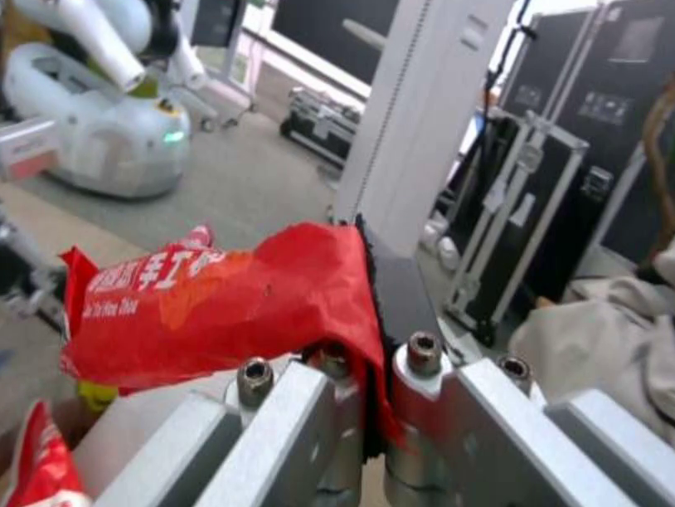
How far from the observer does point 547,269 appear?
1967 millimetres

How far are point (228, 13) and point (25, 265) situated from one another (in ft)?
10.101

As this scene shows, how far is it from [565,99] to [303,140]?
1.767 metres

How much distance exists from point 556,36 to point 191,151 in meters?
2.395

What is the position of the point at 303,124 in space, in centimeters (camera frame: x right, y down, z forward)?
(-27.2, -75.7, 313.7)

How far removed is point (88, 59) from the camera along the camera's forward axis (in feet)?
4.381

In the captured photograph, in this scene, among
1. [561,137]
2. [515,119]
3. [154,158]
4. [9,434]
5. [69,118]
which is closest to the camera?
[9,434]

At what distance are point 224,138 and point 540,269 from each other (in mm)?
1811

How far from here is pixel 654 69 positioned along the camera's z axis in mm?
1913

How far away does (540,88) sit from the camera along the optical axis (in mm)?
2747

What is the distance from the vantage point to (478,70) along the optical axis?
1.511 m

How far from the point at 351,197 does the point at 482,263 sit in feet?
2.043

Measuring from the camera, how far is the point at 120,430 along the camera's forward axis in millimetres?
320

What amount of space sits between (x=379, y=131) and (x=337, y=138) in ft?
5.023

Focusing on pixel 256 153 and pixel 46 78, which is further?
pixel 256 153

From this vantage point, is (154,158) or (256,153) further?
(256,153)

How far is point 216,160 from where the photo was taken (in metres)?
2.088

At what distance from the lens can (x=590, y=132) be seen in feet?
7.227

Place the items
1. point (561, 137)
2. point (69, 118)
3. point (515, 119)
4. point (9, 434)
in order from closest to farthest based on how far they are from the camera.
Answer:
point (9, 434) < point (69, 118) < point (561, 137) < point (515, 119)

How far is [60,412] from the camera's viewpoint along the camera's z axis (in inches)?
13.51

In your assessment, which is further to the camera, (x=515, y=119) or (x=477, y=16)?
(x=515, y=119)

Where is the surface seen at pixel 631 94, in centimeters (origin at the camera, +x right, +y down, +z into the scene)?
(140.9, -57.5, 200.2)

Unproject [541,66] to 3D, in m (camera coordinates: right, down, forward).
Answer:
(1.373, -0.949, 2.793)
